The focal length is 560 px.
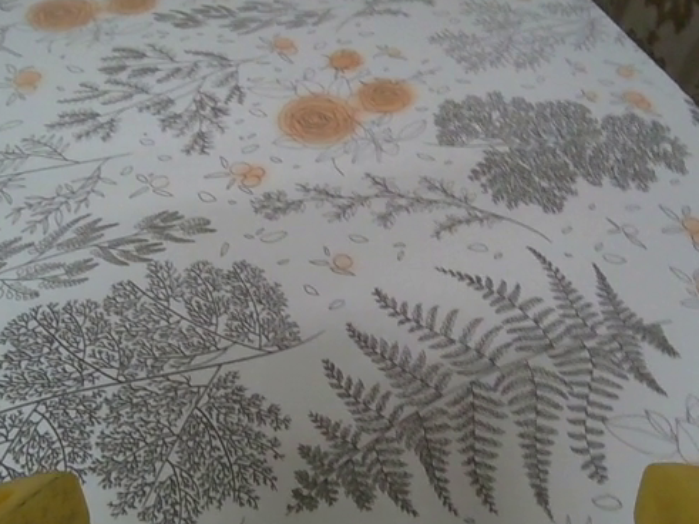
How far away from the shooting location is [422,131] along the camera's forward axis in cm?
28.7

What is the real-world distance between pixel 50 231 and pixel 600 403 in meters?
0.229

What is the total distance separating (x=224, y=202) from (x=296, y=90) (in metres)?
0.090

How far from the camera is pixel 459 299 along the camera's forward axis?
22.2 centimetres

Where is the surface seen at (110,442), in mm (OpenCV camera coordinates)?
(-79, 59, 181)

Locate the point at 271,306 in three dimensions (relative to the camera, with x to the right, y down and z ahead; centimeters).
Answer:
(-3.0, 1.8, 21.6)

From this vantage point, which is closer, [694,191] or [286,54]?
[694,191]

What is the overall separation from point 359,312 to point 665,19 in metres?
0.333

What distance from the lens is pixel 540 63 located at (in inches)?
13.06

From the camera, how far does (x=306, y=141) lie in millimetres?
278

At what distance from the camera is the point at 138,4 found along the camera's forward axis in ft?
1.145

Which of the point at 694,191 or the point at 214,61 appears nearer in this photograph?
the point at 694,191

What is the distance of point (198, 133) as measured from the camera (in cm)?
27.8

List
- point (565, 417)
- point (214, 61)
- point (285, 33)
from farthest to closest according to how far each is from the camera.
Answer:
point (285, 33), point (214, 61), point (565, 417)

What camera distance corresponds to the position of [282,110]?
292 mm

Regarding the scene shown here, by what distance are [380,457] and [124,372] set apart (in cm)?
9.5

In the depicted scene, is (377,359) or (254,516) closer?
(254,516)

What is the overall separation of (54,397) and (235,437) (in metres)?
0.065

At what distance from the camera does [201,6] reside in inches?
13.84

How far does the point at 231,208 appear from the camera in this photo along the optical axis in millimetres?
247

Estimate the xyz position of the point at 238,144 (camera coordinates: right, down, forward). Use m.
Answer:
(-0.054, -0.057, 0.274)

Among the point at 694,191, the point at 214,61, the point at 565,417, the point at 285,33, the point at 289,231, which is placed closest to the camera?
the point at 565,417

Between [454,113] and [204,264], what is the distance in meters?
0.156
